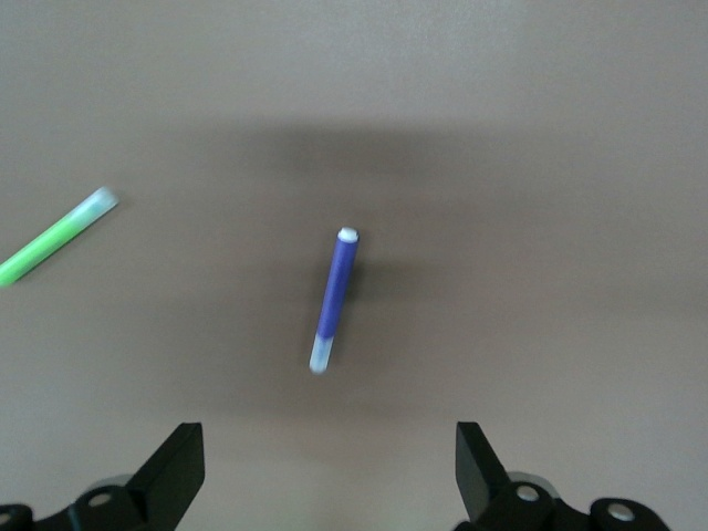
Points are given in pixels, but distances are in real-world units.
Euclidean point (x=623, y=17)–point (x=28, y=183) = 42 centimetres
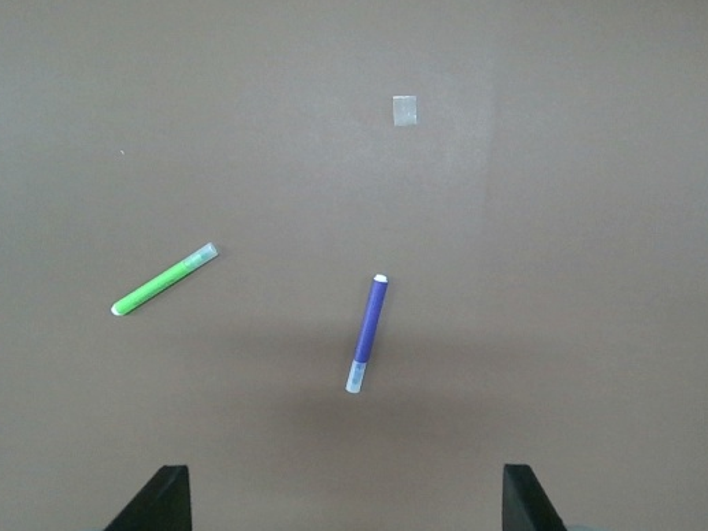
Euclidean point (x=705, y=147)–point (x=662, y=221) = 9 centimetres
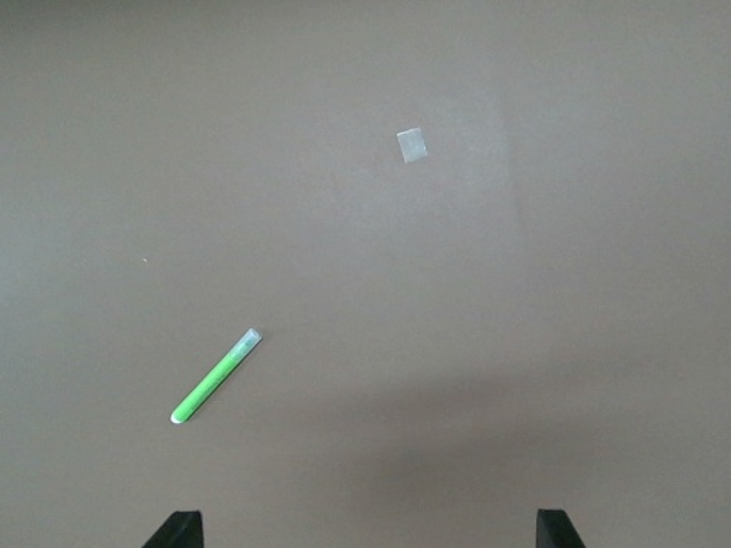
Euclidean point (x=326, y=144)–point (x=608, y=183) = 28 centimetres
